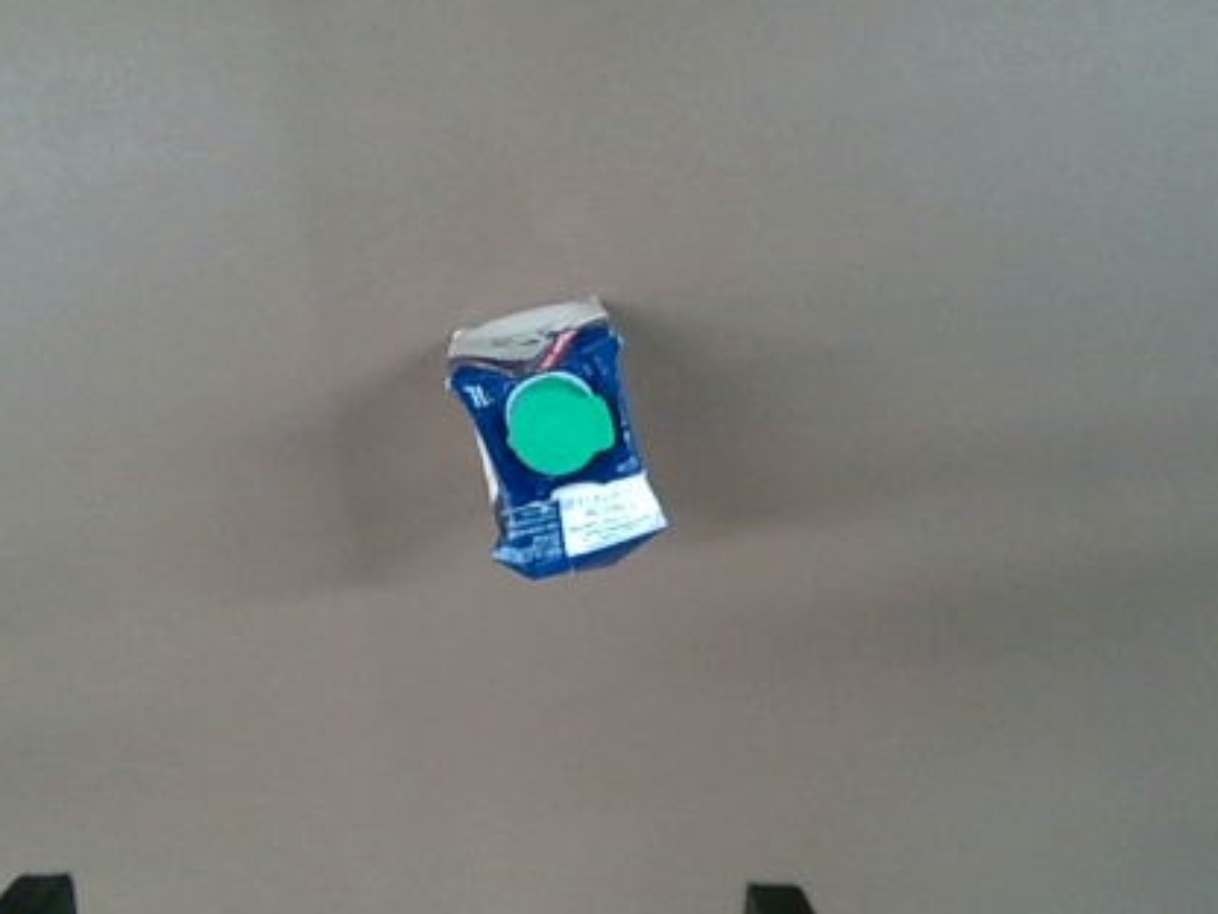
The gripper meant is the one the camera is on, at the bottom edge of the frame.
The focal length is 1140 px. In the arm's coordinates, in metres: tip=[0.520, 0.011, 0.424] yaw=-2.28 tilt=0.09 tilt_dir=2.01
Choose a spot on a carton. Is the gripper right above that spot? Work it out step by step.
Carton: pixel (554, 446)
Spot straight below the gripper: (498, 449)
Gap right in the picture ≈ 0.024 m
Gap up in the picture ≈ 0.034 m
Picture right, in the arm's axes = (cos(yaw), sin(yaw)) = (cos(-2.28), sin(-2.28)) = (-0.651, -0.759)
Picture up, in the arm's axes = (-sin(yaw), cos(yaw)) = (0.759, -0.651)
Move = gap right × picture right + gap up × picture up = 0.024 × (-0.651, -0.759) + 0.034 × (0.759, -0.651) = (0.010, -0.040) m
New position = tip + move = (0.520, 0.011) + (0.010, -0.040) = (0.530, -0.029) m
Length of the move = √(0.010² + (-0.040)²) = 0.041 m
Lined up (within 0.02 m)? 0.041 ≥ 0.02, so no
